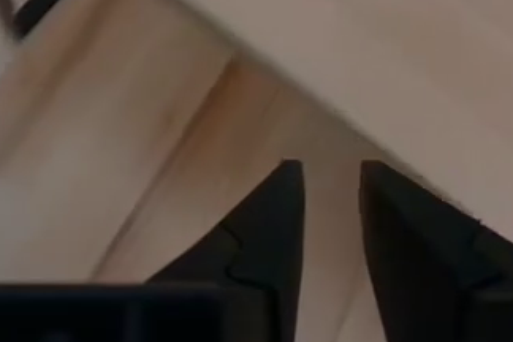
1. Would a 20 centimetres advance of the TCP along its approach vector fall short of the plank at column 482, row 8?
no
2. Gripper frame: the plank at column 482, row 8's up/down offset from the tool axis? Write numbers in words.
up: two centimetres
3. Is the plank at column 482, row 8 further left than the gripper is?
no
